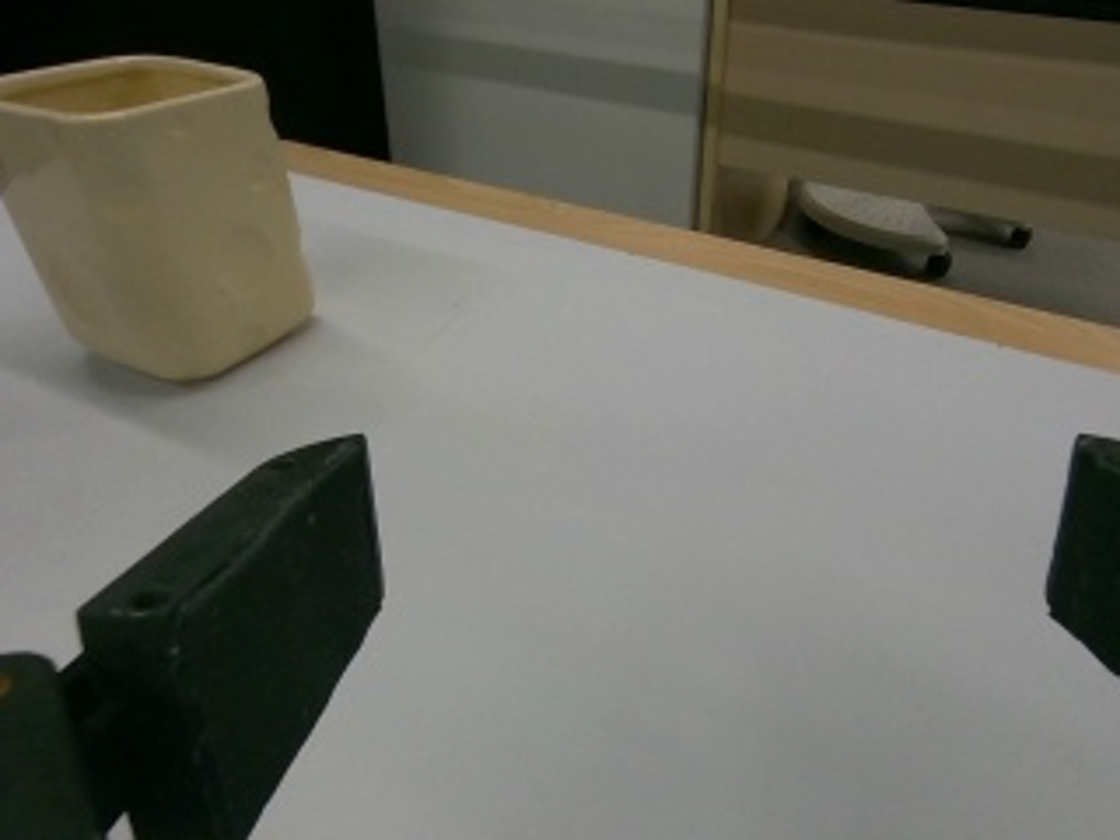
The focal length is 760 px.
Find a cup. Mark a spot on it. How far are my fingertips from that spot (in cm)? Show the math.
Where the fingertips would meet: at (706, 464), depth ≈ 11.2 cm
Cup: at (131, 148), depth ≈ 25.8 cm
Ahead = object depth − fingertip depth = 25.8 − 11.2 = 14.6 cm
Right of the fingertips ≈ -18.4 cm
Down from the fingertips ≈ -9.9 cm
Straight-line distance = √(ahead² + right² + down²) = √(14.6² + (-18.4)² + (-9.9)²) = 25.5 cm
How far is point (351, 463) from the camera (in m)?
0.087
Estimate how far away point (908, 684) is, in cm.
21.1
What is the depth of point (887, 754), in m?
0.194
